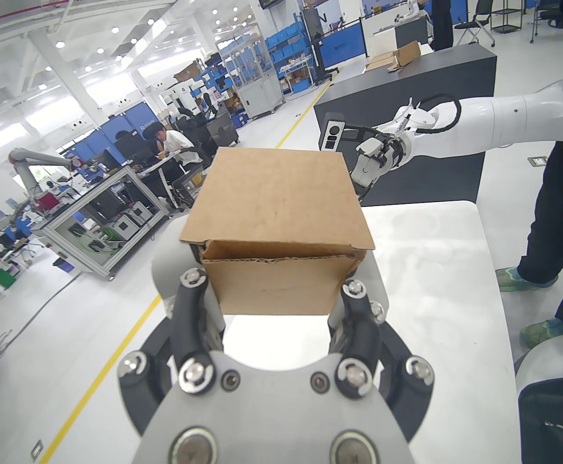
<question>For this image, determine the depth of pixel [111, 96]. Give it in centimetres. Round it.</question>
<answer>Around 529 centimetres.</answer>
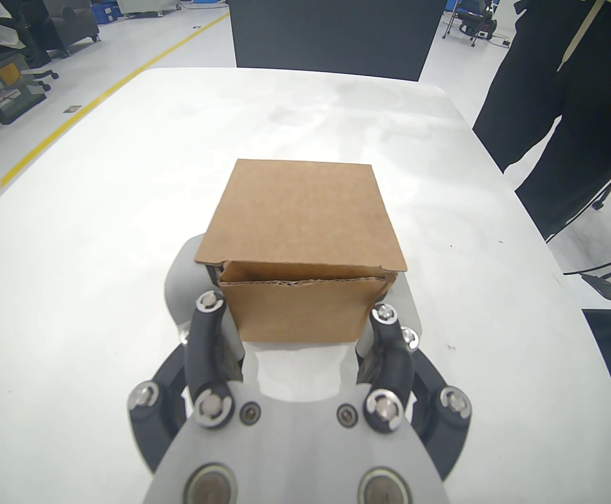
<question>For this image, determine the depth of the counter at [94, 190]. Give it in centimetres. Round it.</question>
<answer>Around 24 centimetres.</answer>
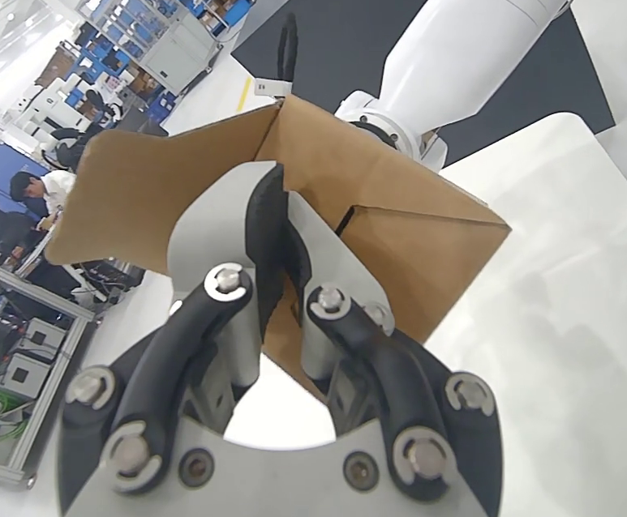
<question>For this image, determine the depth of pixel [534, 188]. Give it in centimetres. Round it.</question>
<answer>Around 47 centimetres.</answer>
